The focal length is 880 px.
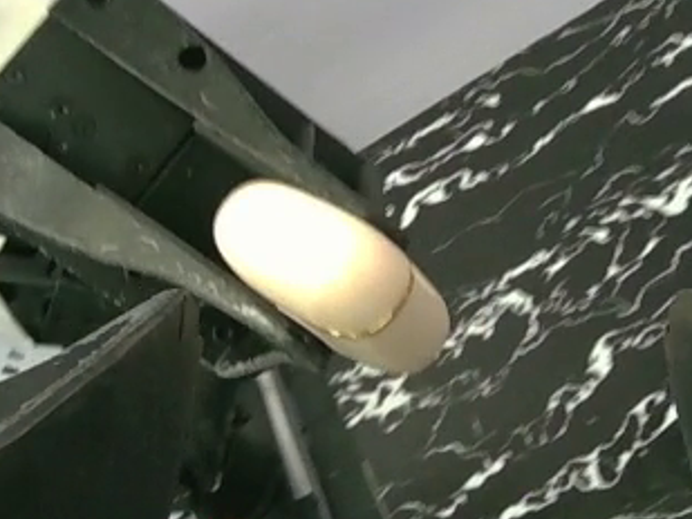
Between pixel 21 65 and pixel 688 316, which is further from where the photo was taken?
pixel 21 65

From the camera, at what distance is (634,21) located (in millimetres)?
746

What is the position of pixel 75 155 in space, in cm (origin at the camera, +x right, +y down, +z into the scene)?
(-7.5, -3.0, 25.3)

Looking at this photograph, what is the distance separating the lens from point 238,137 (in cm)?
22.0

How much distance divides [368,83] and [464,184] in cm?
15.9

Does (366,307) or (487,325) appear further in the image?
(487,325)

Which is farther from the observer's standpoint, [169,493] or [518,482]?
[518,482]

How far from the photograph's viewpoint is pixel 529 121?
735mm

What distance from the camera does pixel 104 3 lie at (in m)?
0.242

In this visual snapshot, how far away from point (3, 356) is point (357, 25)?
424 millimetres

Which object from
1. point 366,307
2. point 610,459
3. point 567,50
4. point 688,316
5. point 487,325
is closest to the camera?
point 688,316

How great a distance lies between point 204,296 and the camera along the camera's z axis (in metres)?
0.207

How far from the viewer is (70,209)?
230 millimetres

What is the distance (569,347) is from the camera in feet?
1.959

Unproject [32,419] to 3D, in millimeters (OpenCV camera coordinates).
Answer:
(-32, 16, 96)

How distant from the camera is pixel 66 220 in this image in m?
0.229

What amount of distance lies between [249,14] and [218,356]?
0.534m

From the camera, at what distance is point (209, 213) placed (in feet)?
0.859

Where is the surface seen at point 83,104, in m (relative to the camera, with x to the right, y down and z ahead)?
(-0.073, -0.044, 0.252)

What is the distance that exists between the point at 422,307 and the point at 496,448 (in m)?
0.423

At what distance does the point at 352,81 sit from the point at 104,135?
580 millimetres

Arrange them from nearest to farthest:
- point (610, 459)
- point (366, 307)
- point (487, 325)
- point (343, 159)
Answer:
point (366, 307) < point (343, 159) < point (610, 459) < point (487, 325)

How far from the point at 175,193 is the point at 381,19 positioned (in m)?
0.562
